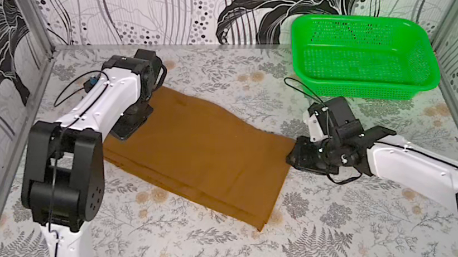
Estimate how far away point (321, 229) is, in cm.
88.7
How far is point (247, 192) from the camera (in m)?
0.92
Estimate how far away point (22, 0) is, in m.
1.10
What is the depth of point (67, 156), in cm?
52.4
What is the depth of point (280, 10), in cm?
119.1
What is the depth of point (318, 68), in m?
1.18
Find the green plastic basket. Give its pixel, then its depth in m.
(337, 57), 1.211 m
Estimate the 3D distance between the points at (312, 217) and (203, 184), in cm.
25.4
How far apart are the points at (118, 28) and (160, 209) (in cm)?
56.7
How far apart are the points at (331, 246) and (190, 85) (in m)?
0.55
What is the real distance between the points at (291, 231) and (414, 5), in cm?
73.9
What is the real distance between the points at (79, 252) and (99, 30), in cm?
78.3
